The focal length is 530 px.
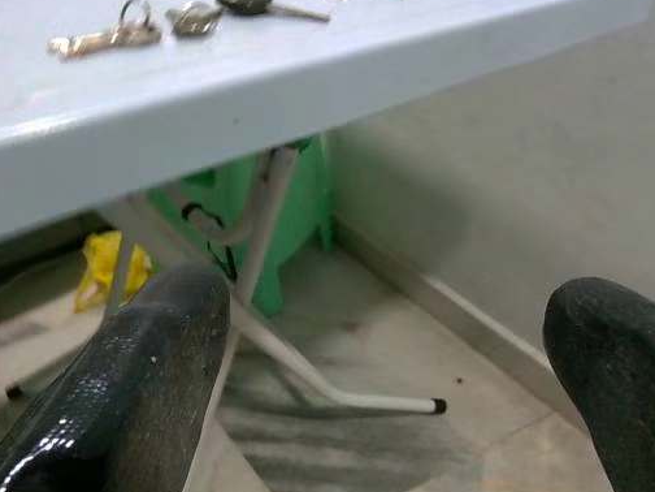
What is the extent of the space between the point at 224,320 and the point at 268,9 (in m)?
0.302

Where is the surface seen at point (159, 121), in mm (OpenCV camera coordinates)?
(-75, -55, 240)

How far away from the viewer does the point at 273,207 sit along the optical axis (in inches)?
24.83

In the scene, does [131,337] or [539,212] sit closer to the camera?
[131,337]

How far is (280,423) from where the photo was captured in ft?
3.036

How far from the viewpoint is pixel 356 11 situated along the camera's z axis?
1.187ft

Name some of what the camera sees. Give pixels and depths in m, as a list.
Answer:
- keys [178,16]: 0.332 m

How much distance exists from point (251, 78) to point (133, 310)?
20.5 centimetres

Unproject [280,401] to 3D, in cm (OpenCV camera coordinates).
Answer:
(-8.5, 28.2, 95.8)

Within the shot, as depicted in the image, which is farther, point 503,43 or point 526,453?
point 526,453

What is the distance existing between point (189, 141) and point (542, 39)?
276 mm

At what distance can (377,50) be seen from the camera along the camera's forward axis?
0.301 metres

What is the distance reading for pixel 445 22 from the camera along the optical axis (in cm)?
33.9

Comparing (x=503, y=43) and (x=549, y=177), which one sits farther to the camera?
(x=549, y=177)

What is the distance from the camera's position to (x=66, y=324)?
1118mm

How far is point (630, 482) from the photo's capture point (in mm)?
73

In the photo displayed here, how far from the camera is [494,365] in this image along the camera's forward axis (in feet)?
3.318

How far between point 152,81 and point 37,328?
1.026 m
